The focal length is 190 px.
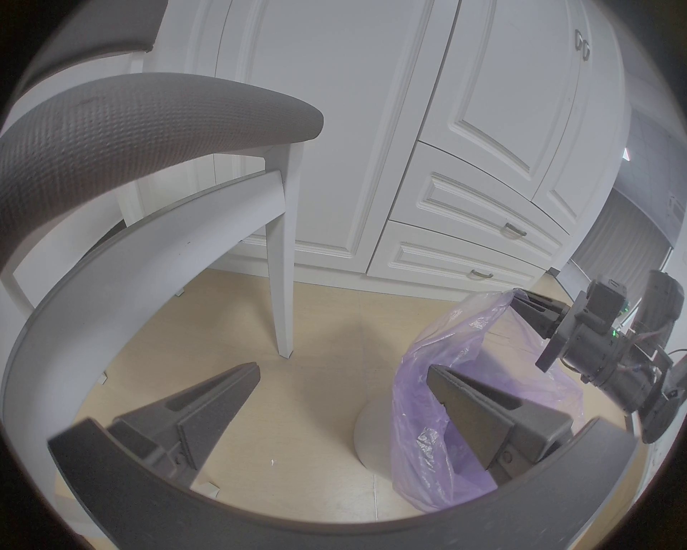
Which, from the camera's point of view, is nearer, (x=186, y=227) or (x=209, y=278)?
(x=186, y=227)

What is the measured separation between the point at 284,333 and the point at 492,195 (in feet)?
1.835

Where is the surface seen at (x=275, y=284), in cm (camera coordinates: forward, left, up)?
(23.4, 8.8, -1.1)

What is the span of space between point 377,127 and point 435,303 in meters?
0.584

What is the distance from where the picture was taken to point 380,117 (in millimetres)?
267

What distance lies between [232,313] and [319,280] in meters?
0.266

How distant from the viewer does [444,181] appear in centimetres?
34.4

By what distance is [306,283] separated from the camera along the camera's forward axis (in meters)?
0.573

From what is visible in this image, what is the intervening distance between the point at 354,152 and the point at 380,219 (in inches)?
6.29

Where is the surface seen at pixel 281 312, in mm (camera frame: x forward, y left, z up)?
(271, 93, -56)

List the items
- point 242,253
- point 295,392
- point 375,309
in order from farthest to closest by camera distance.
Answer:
point 375,309, point 242,253, point 295,392

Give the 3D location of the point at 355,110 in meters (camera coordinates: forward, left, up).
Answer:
(0.260, -0.022, 0.291)

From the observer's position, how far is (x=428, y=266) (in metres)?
0.520

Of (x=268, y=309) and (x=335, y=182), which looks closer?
(x=335, y=182)

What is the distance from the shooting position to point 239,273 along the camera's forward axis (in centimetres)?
53.9

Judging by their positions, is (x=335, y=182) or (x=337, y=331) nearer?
(x=335, y=182)

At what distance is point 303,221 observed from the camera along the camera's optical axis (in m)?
0.416

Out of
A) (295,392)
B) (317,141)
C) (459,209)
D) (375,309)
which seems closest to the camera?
(317,141)

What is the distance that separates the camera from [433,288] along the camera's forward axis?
1.967 ft

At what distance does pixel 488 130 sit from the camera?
0.841 feet

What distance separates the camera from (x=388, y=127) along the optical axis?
27.9 centimetres

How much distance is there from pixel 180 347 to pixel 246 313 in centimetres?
19.0

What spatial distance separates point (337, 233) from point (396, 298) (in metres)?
0.314
